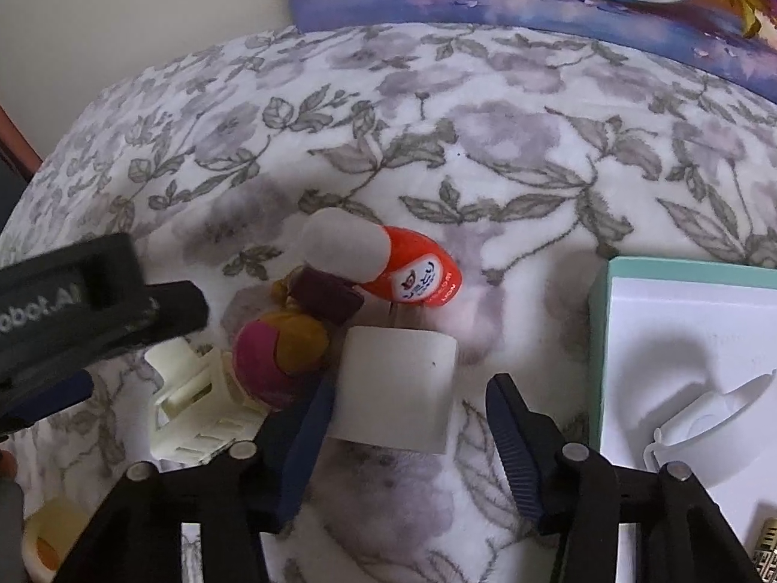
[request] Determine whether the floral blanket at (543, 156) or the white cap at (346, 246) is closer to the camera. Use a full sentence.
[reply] From the camera's viewpoint, the closer of the floral blanket at (543, 156) and the white cap at (346, 246) is the white cap.
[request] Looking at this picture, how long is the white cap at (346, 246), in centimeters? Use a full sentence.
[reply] Measured end to end, the white cap at (346, 246) is approximately 2.8 centimeters.
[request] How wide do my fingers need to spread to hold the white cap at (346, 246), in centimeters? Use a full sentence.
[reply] To fit around the white cap at (346, 246), the fingers should spread 1.9 centimeters.
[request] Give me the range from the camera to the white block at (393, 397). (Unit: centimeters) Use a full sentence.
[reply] Measured from the camera, the white block at (393, 397) is 11.9 centimeters away.
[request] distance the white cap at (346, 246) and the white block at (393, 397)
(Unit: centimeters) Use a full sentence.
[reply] The white block at (393, 397) lies at a distance from the white cap at (346, 246) of about 5.2 centimeters.
